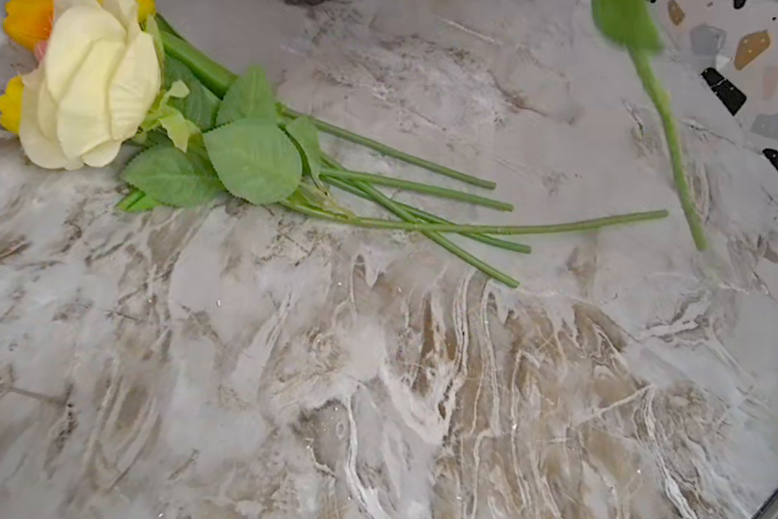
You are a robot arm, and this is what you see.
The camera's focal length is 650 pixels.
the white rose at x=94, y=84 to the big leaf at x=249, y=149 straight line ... 8.1 centimetres
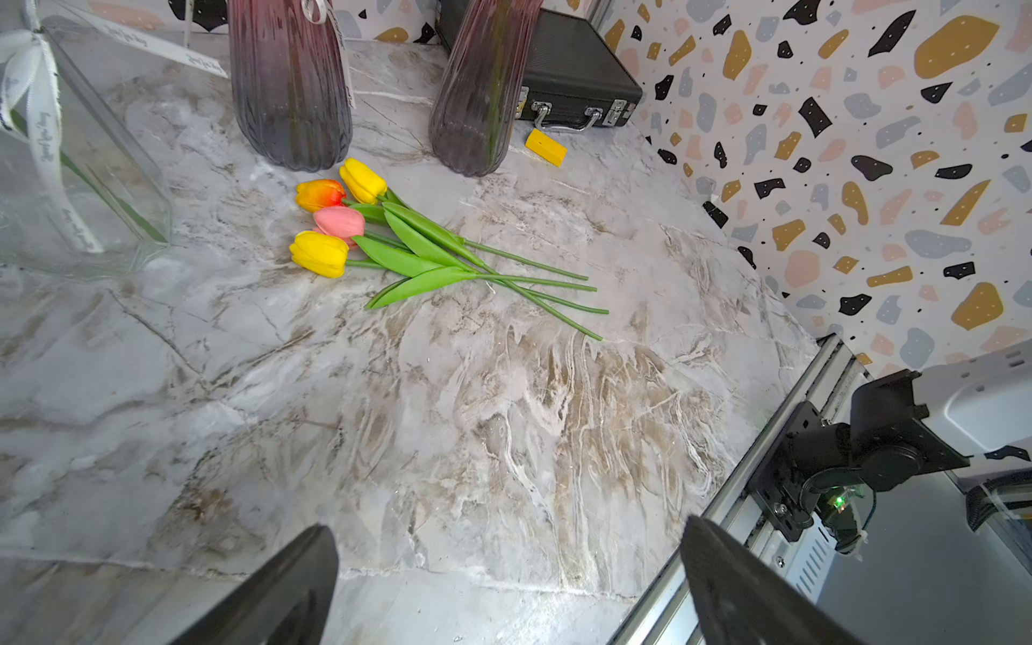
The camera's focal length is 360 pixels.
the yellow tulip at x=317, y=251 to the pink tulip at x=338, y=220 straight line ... 3.3 centimetres
